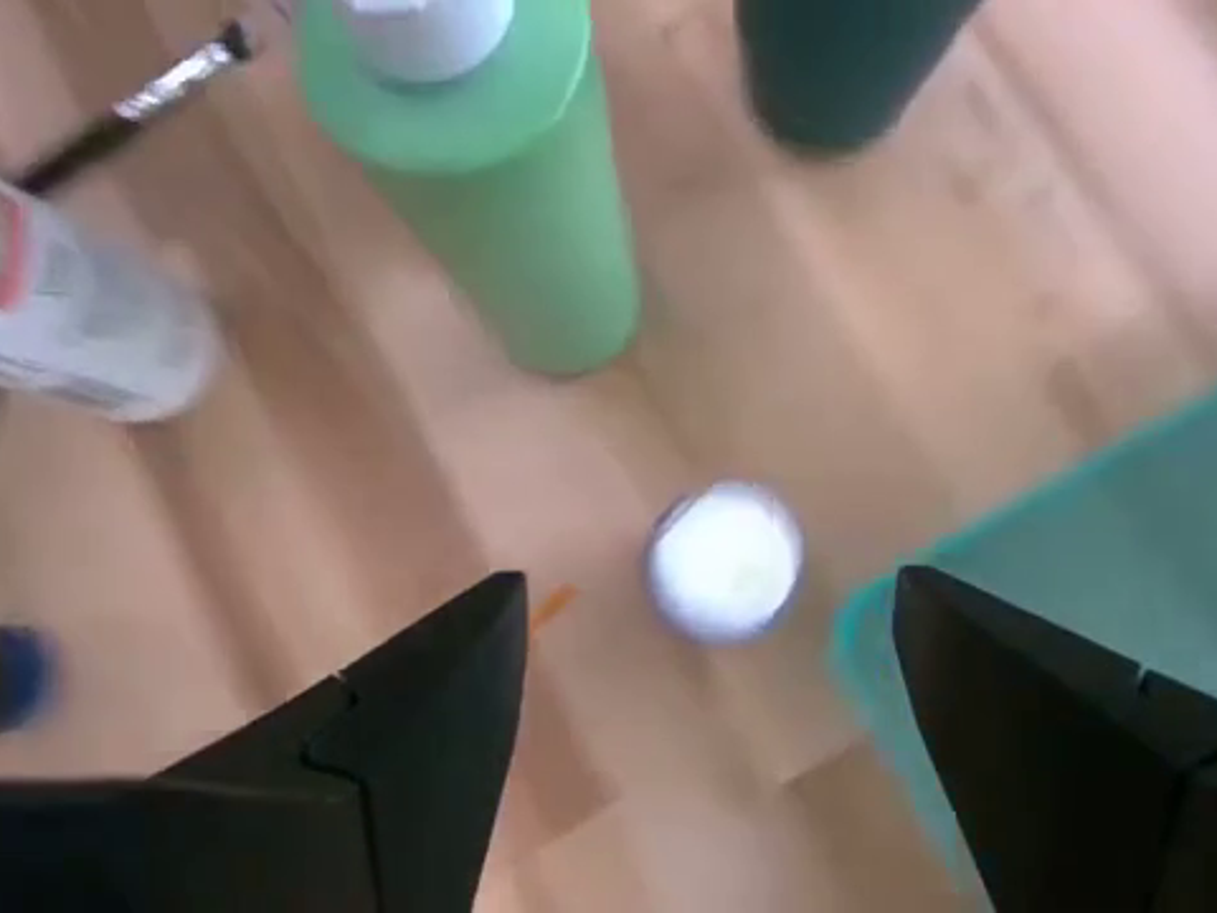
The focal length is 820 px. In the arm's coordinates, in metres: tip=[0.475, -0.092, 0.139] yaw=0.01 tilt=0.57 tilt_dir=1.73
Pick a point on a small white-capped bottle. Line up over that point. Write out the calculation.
Small white-capped bottle: at (723, 559)
Spot straight below the gripper: (725, 602)
Error right in the image ≈ -0.001 m
Error up in the image ≈ 0.008 m
Image right, in the arm's axes = (cos(yaw), sin(yaw)) = (cos(0.01), sin(0.01)) = (1.000, 0.010)
Image up, in the arm's axes = (-sin(yaw), cos(yaw)) = (-0.010, 1.000)
Move = error right * image right + error up * image up = -0.001 * (1.000, 0.010) + 0.008 * (-0.010, 1.000) = (-0.001, 0.008) m
Goal = tip + move = (0.475, -0.092) + (-0.001, 0.008) = (0.474, -0.084) m
Distance to move = sqrt((-0.001)^2 + 0.008^2) = 0.008 m
Already lined up (within 0.02 m)? 0.008 < 0.02, so yes
